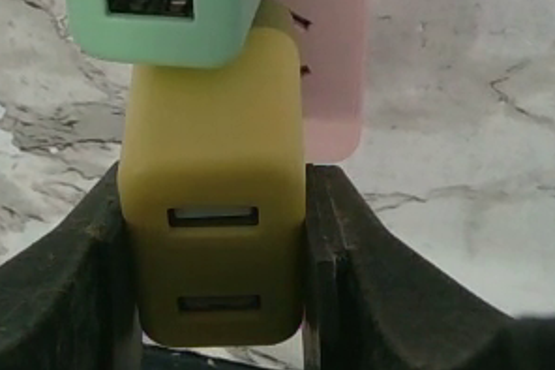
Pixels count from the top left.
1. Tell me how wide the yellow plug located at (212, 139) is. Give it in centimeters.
Approx. 2.5 cm.
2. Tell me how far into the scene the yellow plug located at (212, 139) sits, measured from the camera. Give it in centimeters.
Approx. 11.1 cm.
